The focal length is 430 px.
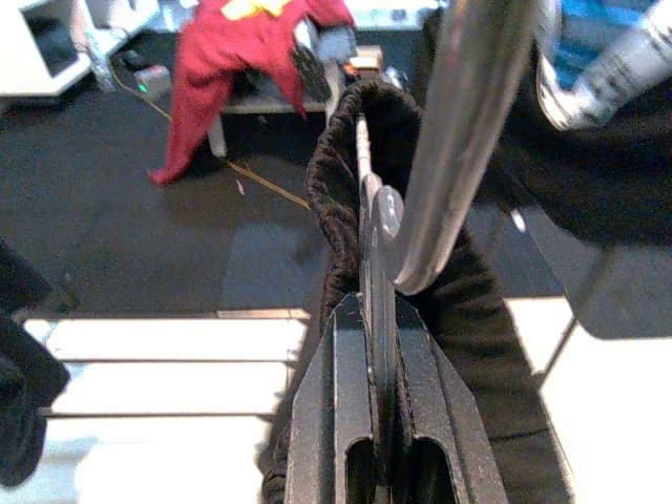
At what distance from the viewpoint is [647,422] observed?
857 mm

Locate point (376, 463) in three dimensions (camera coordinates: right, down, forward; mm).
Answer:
(7, 35, 69)

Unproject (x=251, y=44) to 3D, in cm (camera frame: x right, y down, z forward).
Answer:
(-24.8, -60.8, 127.6)

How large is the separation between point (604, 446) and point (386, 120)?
95.2 cm

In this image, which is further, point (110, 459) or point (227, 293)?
point (227, 293)

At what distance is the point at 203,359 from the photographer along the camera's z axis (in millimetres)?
971

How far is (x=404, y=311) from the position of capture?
85 millimetres

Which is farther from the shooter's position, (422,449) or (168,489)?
(168,489)

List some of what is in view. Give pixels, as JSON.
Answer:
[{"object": "hanger", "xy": [376, 226]}]

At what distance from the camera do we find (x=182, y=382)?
0.935m

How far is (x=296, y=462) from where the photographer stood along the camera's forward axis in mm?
62

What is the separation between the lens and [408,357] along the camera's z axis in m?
0.076

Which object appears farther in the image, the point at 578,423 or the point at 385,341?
the point at 578,423

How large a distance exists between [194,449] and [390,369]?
2.978 feet

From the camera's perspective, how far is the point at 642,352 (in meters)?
0.969

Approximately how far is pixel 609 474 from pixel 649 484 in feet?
0.215

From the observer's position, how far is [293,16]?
1295 millimetres
